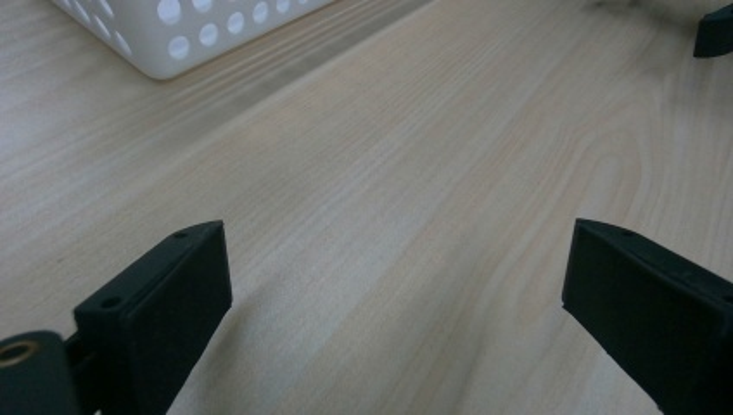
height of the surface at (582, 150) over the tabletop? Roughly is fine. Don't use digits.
Zero inches.

